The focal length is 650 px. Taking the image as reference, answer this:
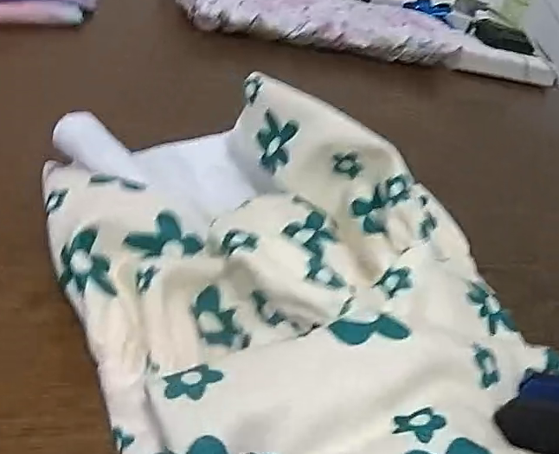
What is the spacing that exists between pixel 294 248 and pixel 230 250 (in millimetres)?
23

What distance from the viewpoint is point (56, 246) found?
214 millimetres

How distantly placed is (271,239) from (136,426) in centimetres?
7.7

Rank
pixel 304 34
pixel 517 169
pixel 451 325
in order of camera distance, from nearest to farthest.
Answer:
pixel 451 325, pixel 517 169, pixel 304 34

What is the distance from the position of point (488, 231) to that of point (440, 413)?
0.188 m

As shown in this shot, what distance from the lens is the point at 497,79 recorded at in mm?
612

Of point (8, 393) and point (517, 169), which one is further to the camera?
point (517, 169)

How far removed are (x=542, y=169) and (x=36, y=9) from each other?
0.389 meters

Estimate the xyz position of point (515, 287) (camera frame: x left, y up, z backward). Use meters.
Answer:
(-0.113, -0.028, -0.295)

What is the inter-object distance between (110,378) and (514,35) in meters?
0.582

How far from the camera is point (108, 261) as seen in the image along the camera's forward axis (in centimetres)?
20.4

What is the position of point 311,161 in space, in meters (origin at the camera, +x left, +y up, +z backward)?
(-0.012, 0.026, -0.253)

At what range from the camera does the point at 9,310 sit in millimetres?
206

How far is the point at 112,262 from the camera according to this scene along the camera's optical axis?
0.671 feet

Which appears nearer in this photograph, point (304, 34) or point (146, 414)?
point (146, 414)

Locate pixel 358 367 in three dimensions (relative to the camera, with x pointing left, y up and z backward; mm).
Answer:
(-21, -38, -171)

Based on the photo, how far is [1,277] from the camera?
219 millimetres

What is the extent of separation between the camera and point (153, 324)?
0.623ft

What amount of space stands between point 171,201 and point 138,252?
27mm

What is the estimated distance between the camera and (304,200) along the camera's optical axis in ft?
0.814

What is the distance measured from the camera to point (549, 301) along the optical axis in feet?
0.960

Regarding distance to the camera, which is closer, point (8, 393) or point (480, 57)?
point (8, 393)

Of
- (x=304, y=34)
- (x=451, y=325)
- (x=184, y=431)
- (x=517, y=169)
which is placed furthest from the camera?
(x=304, y=34)
